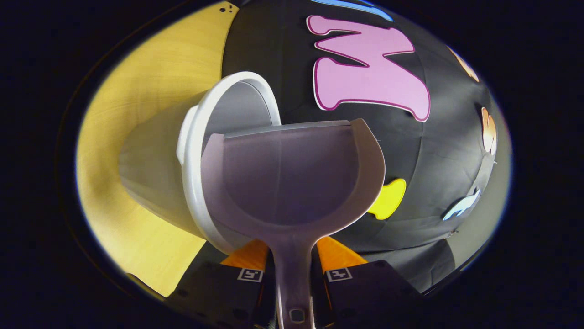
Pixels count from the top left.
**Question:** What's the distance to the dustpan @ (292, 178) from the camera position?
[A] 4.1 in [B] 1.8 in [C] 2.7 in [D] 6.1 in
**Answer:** [D] 6.1 in

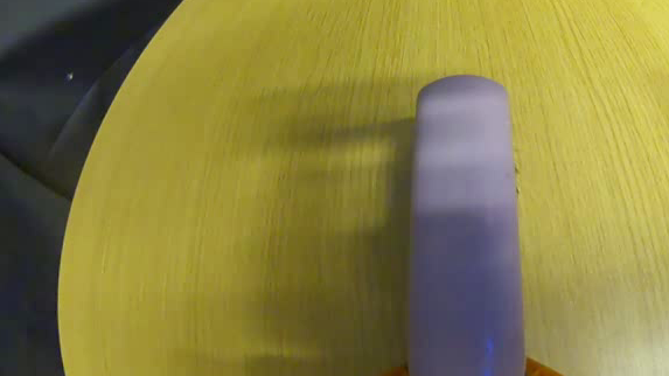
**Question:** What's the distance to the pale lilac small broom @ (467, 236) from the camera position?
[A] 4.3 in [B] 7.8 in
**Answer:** [A] 4.3 in

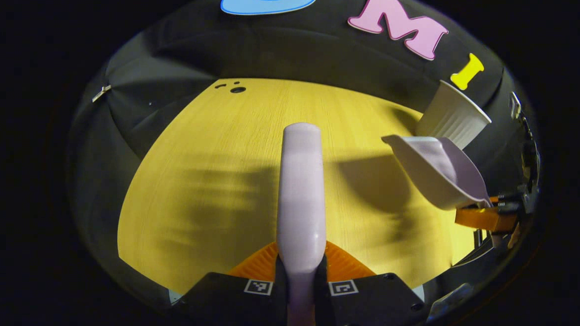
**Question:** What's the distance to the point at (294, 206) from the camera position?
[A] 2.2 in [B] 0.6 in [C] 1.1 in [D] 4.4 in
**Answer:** [D] 4.4 in

